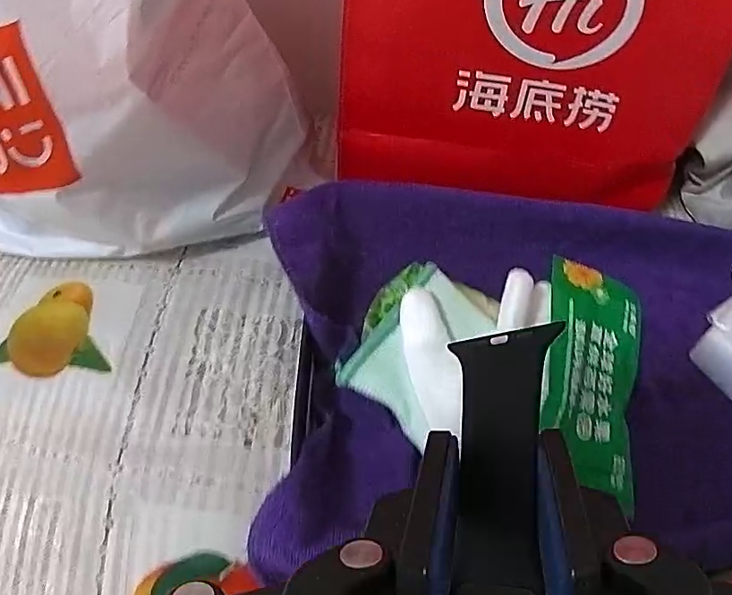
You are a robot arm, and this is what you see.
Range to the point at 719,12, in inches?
In this image, the depth of the point at 719,12 is roughly 9.0 inches.

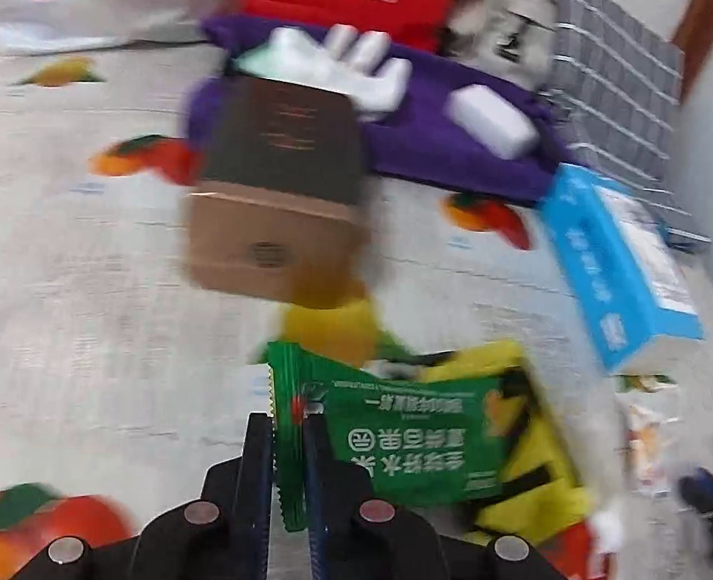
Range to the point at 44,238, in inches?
In this image, the depth of the point at 44,238 is roughly 7.9 inches.

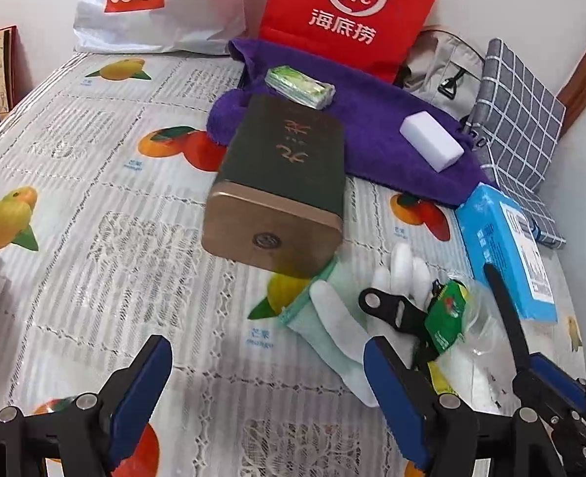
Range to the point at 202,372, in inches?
In this image, the depth of the point at 202,372 is roughly 6.2 inches.

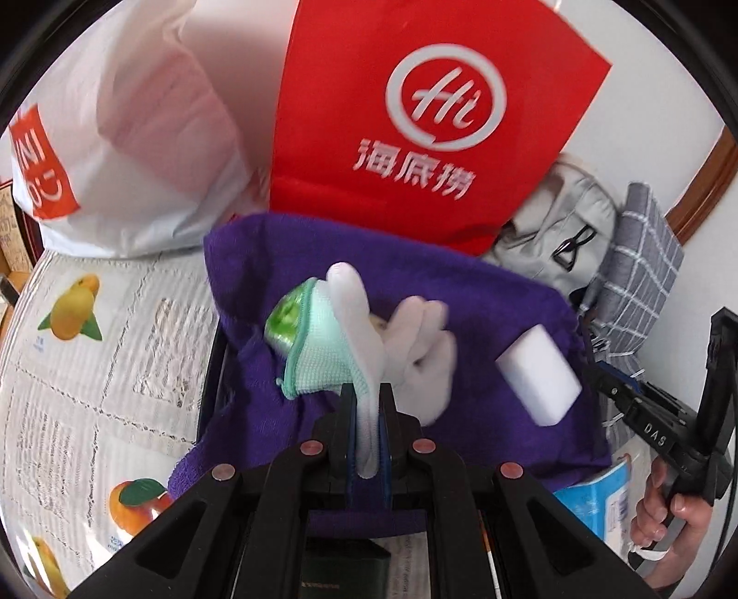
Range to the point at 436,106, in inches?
In this image, the depth of the point at 436,106 is roughly 5.9 inches.

